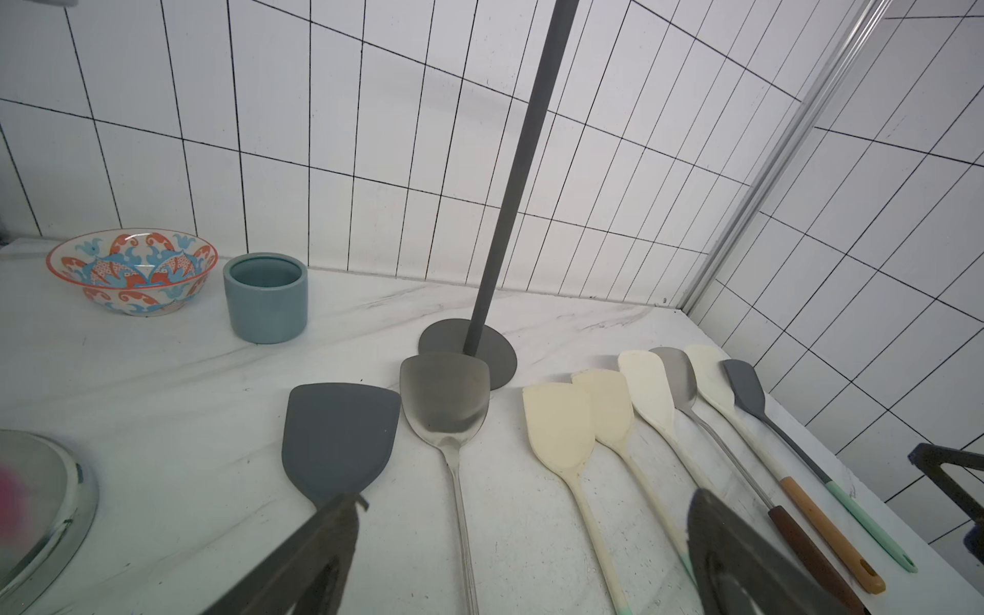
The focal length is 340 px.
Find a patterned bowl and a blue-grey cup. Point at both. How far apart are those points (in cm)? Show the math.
Patterned bowl: at (138, 272), depth ~ 37.9 cm
Blue-grey cup: at (250, 272), depth ~ 37.9 cm
Offset across the image ~ 12.4 cm
Depth offset = 37.9 - 37.9 = 0.0 cm
Straight-line distance = sqrt(offset across the image**2 + depth offset**2) = sqrt(12.4**2 + 0.0**2) = 12.4 cm
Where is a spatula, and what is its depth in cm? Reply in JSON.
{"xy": [555, 402], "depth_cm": 39.7}
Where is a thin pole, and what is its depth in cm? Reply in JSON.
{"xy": [514, 193], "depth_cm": 35.9}
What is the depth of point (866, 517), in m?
0.448
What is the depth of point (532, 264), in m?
0.694
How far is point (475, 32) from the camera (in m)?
0.458
